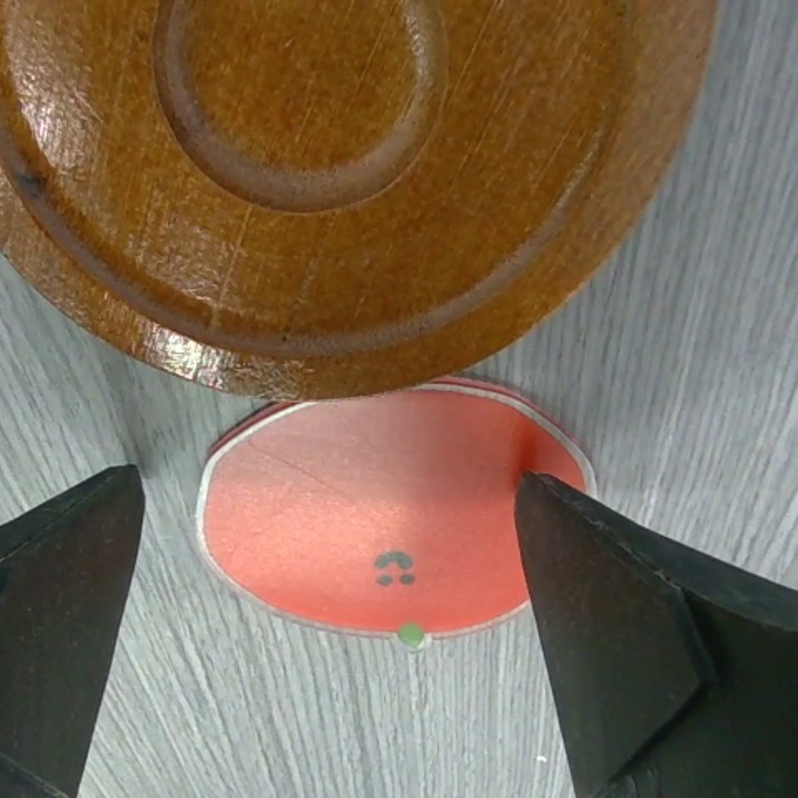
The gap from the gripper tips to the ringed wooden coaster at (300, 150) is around 0.069m.
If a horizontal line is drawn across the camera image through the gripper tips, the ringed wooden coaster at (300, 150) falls above it.
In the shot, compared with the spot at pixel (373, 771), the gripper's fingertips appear higher.
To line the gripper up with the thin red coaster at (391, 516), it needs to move 0.015m right.
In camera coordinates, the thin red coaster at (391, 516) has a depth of 0.160m.
